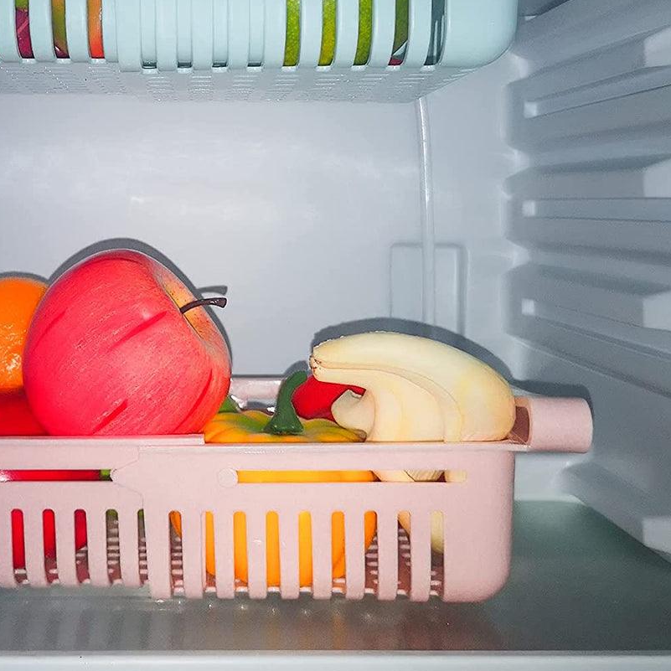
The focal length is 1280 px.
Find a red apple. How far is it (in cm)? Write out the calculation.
Position in the image: (124, 351)
Endpoints: (28, 337), (229, 367)
Apparent span = √((229 - 28)² + (367 - 337)²) = 203 px
Physical span ≈ 7.1 cm
Distance from the camera = focal length × physical span / apparent span = 1280 × 7.1 / 203 = 44.8 cm
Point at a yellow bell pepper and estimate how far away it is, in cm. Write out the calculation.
Position in the image: (281, 432)
Endpoints: (281, 386), (303, 585)
Apparent span = √((303 - 281)² + (585 - 386)²) = 200 px
Physical span ≈ 7.3 cm
Distance from the camera = focal length × physical span / apparent span = 1280 × 7.3 / 200 = 46.7 cm
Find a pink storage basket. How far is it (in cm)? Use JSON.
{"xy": [162, 487], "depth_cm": 43.9}
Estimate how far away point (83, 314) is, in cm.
44.7
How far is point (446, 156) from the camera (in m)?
0.596
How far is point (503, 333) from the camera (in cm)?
59.8
